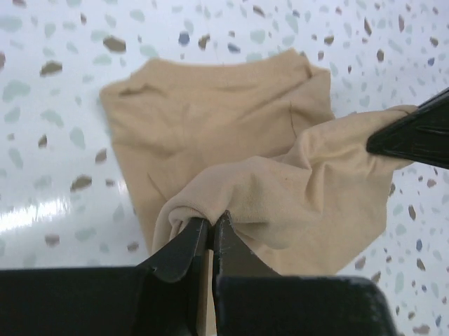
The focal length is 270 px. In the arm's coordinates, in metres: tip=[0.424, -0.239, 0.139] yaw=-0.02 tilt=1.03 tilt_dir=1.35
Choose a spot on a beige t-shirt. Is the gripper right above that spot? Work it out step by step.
Beige t-shirt: pixel (210, 119)
Going straight down, the gripper lands at: (177, 214)
Gap right in the picture ~ 0.031 m
Gap up in the picture ~ 0.099 m
Picture right, in the arm's axes = (cos(yaw), sin(yaw)) = (cos(-0.02), sin(-0.02)) = (1.000, -0.020)
Picture up, in the arm's axes = (-sin(yaw), cos(yaw)) = (0.020, 1.000)
Move = gap right * picture right + gap up * picture up = 0.031 * (1.000, -0.020) + 0.099 * (0.020, 1.000) = (0.033, 0.098) m
Target = tip + move = (0.424, -0.239) + (0.033, 0.098) = (0.457, -0.141) m
Length of the move = sqrt(0.033**2 + 0.098**2) = 0.103 m
Lined up (within 0.02 m)? 0.103 >= 0.02, so no
